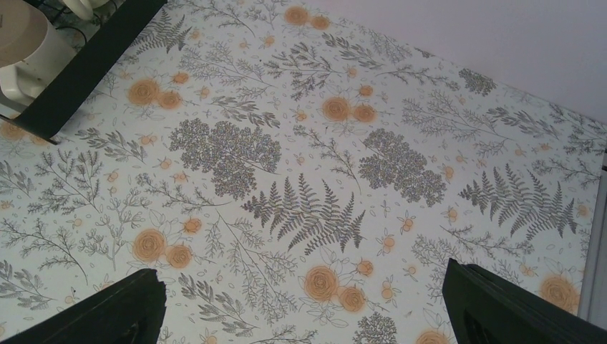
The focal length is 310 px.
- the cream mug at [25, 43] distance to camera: 0.346m
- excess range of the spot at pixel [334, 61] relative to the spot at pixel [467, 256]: 0.087m
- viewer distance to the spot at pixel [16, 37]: 0.340m
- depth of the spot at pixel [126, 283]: 0.081m
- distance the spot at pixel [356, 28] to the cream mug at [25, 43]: 0.436m
